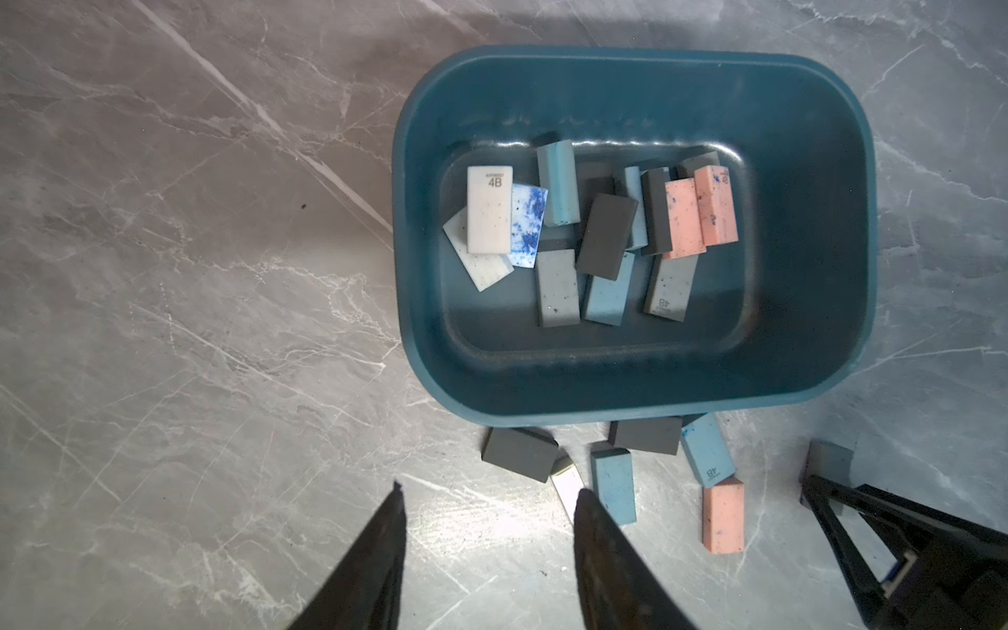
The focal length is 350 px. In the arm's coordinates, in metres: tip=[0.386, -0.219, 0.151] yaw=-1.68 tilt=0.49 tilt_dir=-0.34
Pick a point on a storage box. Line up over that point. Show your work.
Storage box: pixel (600, 403)
Going straight down, the gripper lands at: (475, 428)
Error right in the image ≈ 0.063 m
Error up in the image ≈ 0.007 m
Image right, in the arm's axes = (cos(yaw), sin(yaw)) = (cos(-1.68), sin(-1.68)) = (-0.109, -0.994)
Image up, in the arm's axes = (-sin(yaw), cos(yaw)) = (0.994, -0.109)
Move = error right × image right + error up × image up = 0.063 × (-0.109, -0.994) + 0.007 × (0.994, -0.109) = (0.000, -0.063) m
New position = tip + move = (0.386, -0.219) + (0.000, -0.063) = (0.386, -0.282) m
Distance to move = √(0.000² + (-0.063)²) = 0.063 m
Lined up before the move (within 0.02 m)? 0.063 ≥ 0.02, so no
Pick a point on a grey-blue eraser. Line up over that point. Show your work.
Grey-blue eraser: pixel (828, 460)
Going straight down, the gripper lands at: (475, 428)
Error right in the image ≈ 0.261 m
Error up in the image ≈ -0.051 m
Image right, in the arm's axes = (cos(yaw), sin(yaw)) = (cos(-1.68), sin(-1.68)) = (-0.109, -0.994)
Image up, in the arm's axes = (-sin(yaw), cos(yaw)) = (0.994, -0.109)
Move = error right × image right + error up × image up = 0.261 × (-0.109, -0.994) + (-0.051) × (0.994, -0.109) = (-0.079, -0.254) m
New position = tip + move = (0.386, -0.219) + (-0.079, -0.254) = (0.307, -0.473) m
Distance to move = √((-0.079)² + (-0.254)²) = 0.266 m
Lined up before the move (within 0.02 m)? 0.266 ≥ 0.02, so no
